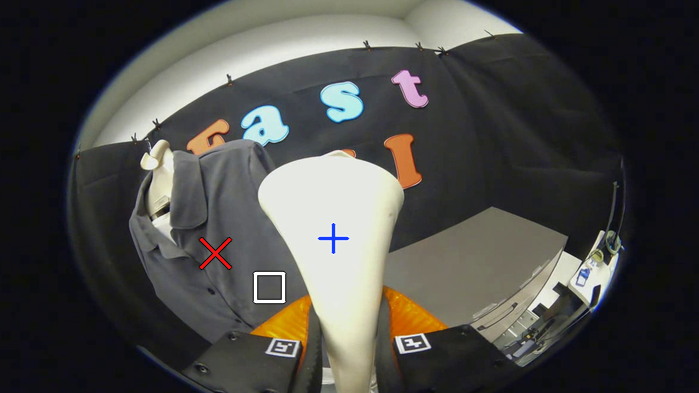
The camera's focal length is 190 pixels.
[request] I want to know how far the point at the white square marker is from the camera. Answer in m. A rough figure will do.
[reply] 0.27 m
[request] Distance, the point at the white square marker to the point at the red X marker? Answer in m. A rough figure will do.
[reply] 0.11 m
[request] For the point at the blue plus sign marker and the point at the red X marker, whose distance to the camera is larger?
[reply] The point at the red X marker
